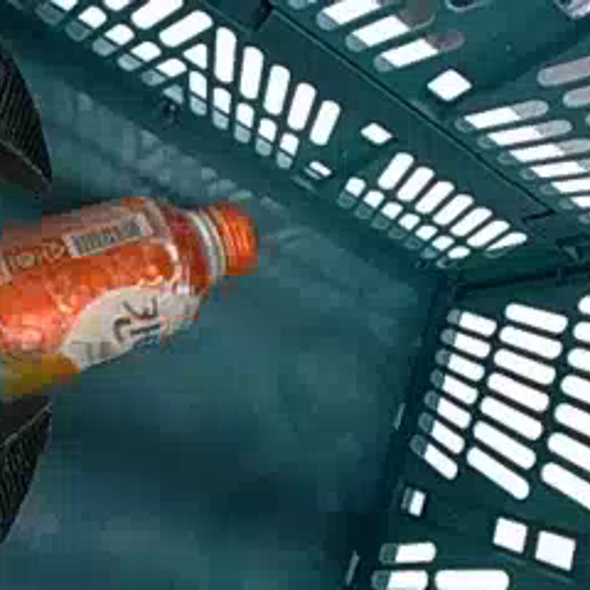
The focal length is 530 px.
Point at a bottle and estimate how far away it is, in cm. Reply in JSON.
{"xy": [72, 291], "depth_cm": 19.7}
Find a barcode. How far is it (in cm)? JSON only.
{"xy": [87, 244], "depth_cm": 20.6}
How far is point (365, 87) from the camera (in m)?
0.22
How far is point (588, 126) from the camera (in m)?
0.19
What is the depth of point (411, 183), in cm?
26.6
